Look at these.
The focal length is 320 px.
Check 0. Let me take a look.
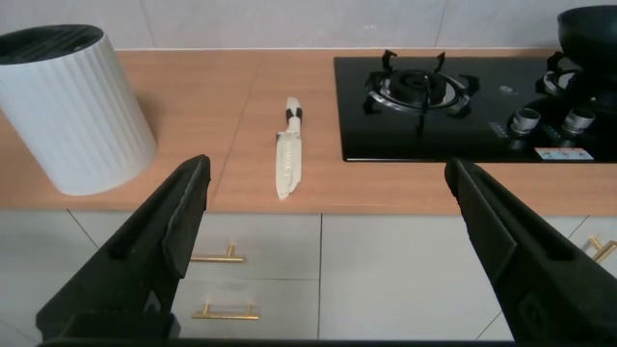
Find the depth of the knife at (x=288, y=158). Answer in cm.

50.2 centimeters

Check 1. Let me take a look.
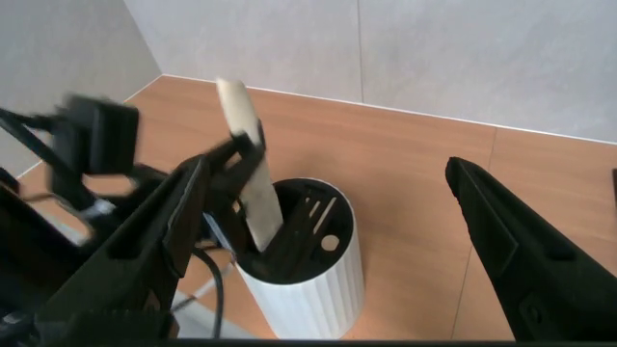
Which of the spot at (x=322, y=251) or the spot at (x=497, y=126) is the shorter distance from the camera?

the spot at (x=322, y=251)

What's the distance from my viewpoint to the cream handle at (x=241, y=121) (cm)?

32.1 centimeters

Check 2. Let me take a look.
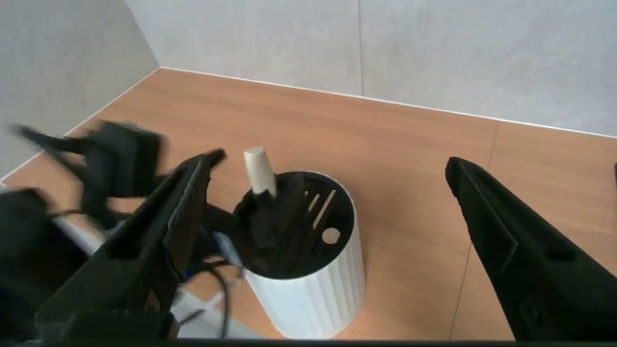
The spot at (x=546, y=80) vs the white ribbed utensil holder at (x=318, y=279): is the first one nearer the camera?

no

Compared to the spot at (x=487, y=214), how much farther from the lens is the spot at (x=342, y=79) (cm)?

73.2 centimeters

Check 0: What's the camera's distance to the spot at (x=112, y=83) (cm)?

42.6 centimeters

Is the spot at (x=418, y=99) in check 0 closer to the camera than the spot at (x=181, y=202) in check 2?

no

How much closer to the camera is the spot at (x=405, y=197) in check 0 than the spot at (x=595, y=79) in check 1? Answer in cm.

8.8 centimeters

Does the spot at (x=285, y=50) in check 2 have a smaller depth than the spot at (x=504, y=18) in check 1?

no

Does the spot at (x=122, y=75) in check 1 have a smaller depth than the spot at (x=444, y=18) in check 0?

no

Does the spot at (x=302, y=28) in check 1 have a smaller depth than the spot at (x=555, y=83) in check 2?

no

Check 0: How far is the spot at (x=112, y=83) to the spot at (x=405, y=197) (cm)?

44.2 centimeters

